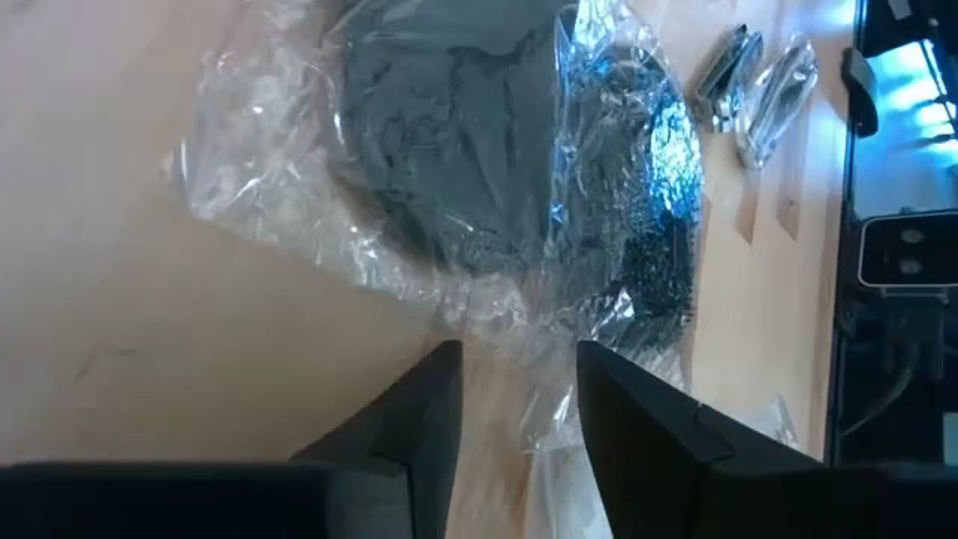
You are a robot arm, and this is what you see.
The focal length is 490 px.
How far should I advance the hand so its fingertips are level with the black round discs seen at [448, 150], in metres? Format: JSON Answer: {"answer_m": 0.013}
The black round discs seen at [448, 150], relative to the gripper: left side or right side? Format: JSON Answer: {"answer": "left"}
